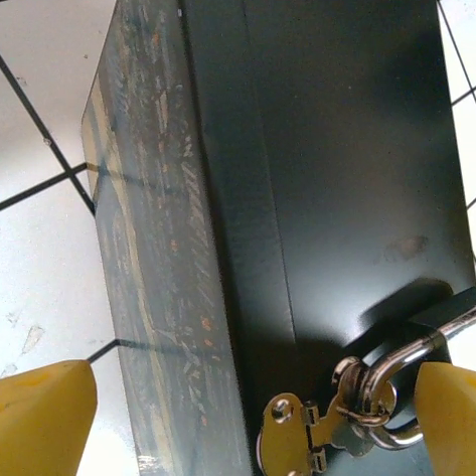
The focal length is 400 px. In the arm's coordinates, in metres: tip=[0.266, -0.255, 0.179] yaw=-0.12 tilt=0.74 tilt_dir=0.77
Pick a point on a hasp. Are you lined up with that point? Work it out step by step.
Hasp: pixel (298, 436)
Going straight down, the gripper lands at: (255, 381)
Error right in the image ≈ 0.002 m
Error up in the image ≈ -0.008 m
Image right, in the arm's axes = (cos(yaw), sin(yaw)) = (cos(-0.12), sin(-0.12)) = (0.993, -0.120)
Image up, in the arm's axes = (-sin(yaw), cos(yaw)) = (0.120, 0.993)
Move = error right * image right + error up * image up = 0.002 * (0.993, -0.120) + (-0.008) * (0.120, 0.993) = (0.001, -0.008) m
Target = tip + move = (0.266, -0.255) + (0.001, -0.008) = (0.267, -0.263) m
Length of the move = sqrt(0.001^2 + (-0.008)^2) = 0.008 m
Lined up (within 0.02 m)? 0.008 < 0.02, so yes
